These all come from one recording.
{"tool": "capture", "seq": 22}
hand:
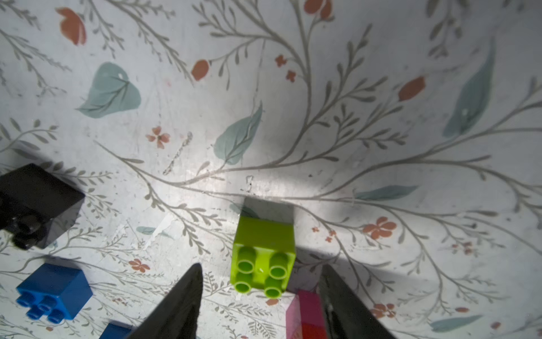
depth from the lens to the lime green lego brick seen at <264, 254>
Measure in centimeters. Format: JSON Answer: {"estimate_cm": 9.5}
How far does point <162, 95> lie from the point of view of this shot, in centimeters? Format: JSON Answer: {"estimate_cm": 8.4}
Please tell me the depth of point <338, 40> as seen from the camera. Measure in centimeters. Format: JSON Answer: {"estimate_cm": 7.0}
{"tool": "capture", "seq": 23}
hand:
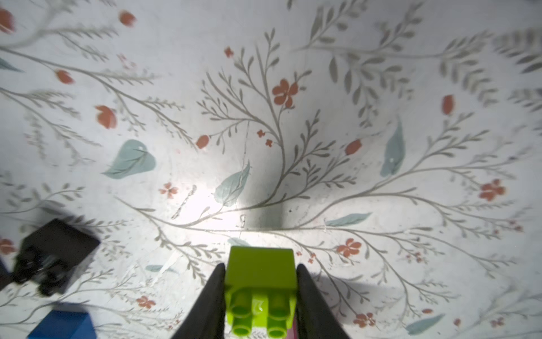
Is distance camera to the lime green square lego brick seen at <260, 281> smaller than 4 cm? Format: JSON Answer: {"estimate": false}
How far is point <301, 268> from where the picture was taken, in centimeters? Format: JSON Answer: {"estimate_cm": 8.9}
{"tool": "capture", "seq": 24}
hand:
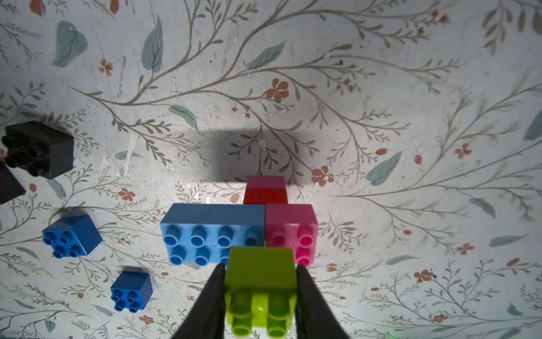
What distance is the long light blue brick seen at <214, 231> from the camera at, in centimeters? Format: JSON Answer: {"estimate_cm": 11.5}
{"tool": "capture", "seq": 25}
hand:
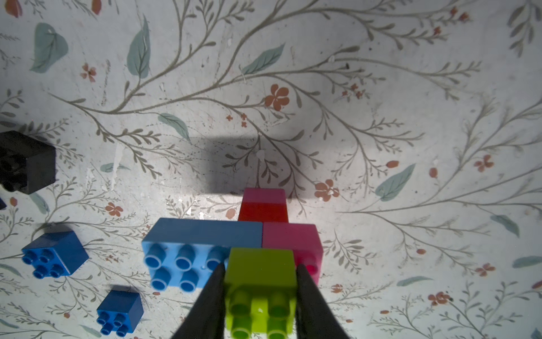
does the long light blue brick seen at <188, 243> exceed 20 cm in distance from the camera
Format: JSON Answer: {"estimate": false}
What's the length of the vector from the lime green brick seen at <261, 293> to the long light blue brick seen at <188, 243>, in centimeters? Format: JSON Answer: {"estimate_cm": 4.6}
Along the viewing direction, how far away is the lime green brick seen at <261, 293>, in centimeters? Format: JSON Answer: {"estimate_cm": 7.9}
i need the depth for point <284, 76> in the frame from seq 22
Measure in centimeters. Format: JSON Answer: {"estimate_cm": 7.7}
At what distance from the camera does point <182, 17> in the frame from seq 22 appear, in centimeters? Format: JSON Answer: {"estimate_cm": 7.1}
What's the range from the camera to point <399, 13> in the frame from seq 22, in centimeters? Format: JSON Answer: {"estimate_cm": 6.5}
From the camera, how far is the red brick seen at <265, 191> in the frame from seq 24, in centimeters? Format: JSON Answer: {"estimate_cm": 14.3}
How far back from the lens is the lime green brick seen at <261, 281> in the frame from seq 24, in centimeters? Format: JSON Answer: {"estimate_cm": 8.1}
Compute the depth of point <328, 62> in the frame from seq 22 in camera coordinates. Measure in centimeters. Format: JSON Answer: {"estimate_cm": 7.3}
